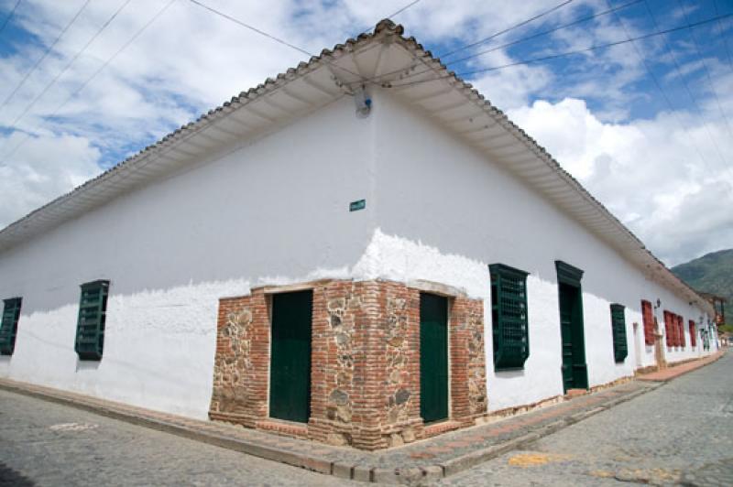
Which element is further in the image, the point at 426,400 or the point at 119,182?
the point at 119,182

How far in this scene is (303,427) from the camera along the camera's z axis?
5.83m

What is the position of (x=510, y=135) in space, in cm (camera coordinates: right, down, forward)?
(214, -159, 729)

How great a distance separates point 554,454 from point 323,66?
498 cm

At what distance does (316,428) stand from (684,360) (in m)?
24.6

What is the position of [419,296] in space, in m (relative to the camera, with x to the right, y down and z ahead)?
(0.64, 0.64, 5.98)

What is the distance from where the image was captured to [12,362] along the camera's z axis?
1303 cm

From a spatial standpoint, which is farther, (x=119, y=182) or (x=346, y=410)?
(x=119, y=182)

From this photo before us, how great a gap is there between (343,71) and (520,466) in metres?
4.59

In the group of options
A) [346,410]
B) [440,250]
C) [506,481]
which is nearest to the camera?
[506,481]

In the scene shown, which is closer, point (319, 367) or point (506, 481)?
point (506, 481)

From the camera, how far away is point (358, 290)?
5453mm

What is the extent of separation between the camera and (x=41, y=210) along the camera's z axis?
11469 mm

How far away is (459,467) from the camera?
4648 mm

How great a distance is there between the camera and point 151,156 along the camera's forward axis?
26.8 ft

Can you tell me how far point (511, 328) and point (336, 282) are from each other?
11.3ft

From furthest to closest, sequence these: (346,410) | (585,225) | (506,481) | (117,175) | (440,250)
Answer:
1. (585,225)
2. (117,175)
3. (440,250)
4. (346,410)
5. (506,481)

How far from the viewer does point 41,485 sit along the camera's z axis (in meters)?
4.03

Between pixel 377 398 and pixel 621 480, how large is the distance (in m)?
2.33

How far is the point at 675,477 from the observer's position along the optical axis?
4.29m

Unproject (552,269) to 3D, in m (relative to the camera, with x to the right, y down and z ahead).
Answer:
(3.71, 0.52, 9.83)

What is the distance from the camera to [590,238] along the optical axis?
41.9 feet

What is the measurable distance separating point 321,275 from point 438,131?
8.82ft
